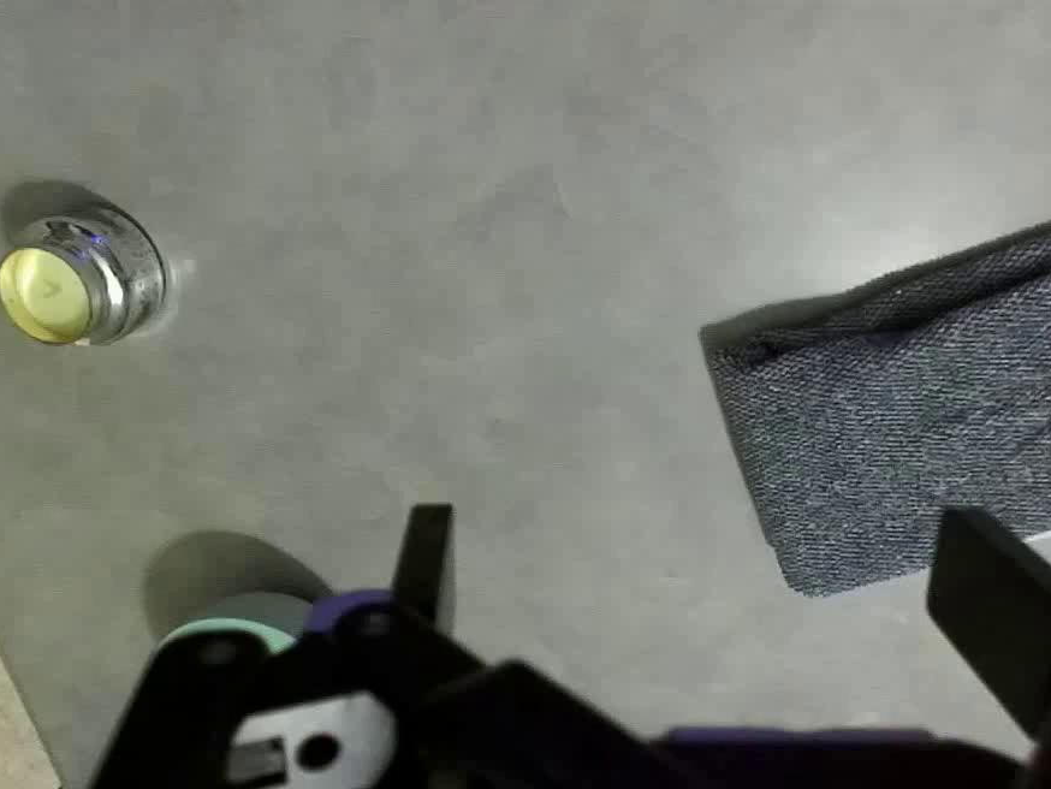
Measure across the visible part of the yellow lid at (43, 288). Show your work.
Real size: about 5.3 cm
Edges: (43, 250), (43, 340)
Size in pixels = 340 - 250 = 90 px
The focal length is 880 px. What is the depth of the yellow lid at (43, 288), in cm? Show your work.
Distance = focal length * real size / size in pixels = 880 * 5.3 / 90 = 51.8 cm
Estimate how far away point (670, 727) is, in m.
0.640
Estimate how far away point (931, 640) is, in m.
0.572
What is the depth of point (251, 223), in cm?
52.5
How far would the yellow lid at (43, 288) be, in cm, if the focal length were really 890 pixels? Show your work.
Distance = focal length * real size / size in pixels = 890 * 5.3 / 90 = 52.4 cm
